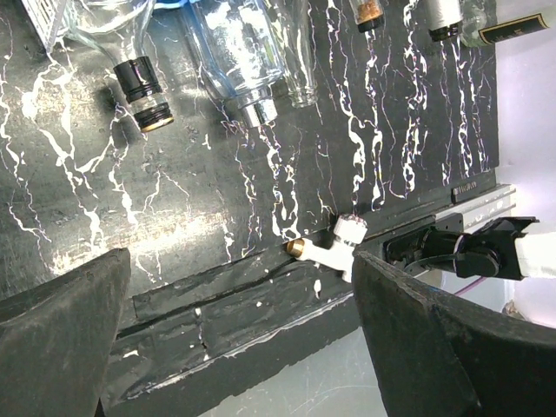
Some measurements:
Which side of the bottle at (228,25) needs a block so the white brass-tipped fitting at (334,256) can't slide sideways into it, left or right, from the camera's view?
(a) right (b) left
a
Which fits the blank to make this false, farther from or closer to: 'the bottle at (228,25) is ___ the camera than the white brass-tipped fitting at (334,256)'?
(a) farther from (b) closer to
a
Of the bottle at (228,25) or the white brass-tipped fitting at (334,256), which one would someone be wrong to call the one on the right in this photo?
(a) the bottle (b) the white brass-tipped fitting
a
